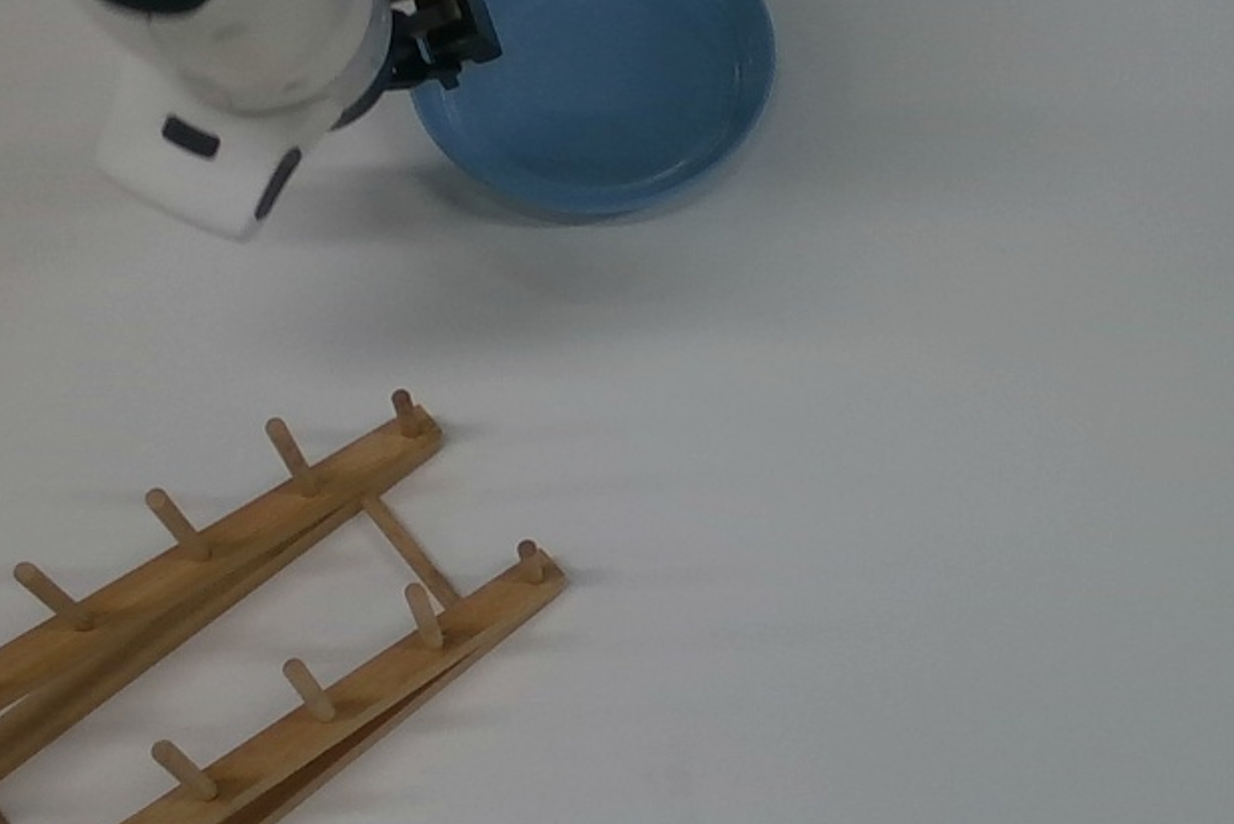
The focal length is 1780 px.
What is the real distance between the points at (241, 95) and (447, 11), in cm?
15.5
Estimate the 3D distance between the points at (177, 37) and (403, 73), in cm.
25.3
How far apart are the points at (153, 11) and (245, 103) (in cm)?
10.9
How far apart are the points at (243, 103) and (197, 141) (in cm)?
3.3
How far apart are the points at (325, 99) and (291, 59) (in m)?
0.075
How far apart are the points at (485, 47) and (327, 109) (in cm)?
14.7
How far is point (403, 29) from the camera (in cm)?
77.6
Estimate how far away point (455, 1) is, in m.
0.775
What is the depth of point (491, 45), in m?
0.813
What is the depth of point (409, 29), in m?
0.776
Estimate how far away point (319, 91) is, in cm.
65.5
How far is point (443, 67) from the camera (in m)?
0.820
